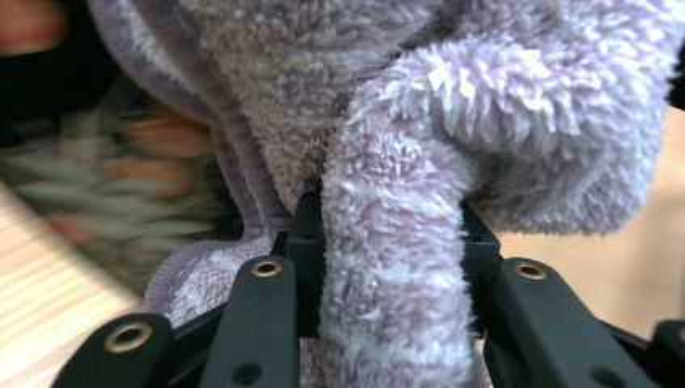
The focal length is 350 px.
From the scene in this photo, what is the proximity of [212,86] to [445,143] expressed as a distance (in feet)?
0.198

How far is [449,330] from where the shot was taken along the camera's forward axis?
0.213ft

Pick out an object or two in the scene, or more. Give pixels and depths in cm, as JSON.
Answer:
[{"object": "fluffy lilac cloth", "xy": [451, 105], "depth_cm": 6.6}]

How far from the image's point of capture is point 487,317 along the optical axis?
73 millimetres

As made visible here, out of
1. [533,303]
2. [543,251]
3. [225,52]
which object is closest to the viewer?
[533,303]

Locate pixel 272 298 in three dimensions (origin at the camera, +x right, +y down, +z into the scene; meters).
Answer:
(-0.013, 0.019, 0.064)

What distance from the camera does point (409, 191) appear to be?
69 mm

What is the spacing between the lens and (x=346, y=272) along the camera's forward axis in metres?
0.070

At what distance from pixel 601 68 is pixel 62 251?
213 millimetres

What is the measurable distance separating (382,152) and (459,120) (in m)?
0.016

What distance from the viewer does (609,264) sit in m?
0.204

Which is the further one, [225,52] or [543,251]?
[543,251]

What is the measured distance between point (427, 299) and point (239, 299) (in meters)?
0.034

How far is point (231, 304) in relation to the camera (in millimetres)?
62

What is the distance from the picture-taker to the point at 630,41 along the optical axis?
6.2 cm

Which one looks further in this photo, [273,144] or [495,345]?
[273,144]

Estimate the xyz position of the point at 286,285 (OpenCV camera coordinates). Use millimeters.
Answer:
(-10, 18, 67)

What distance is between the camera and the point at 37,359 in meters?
0.131
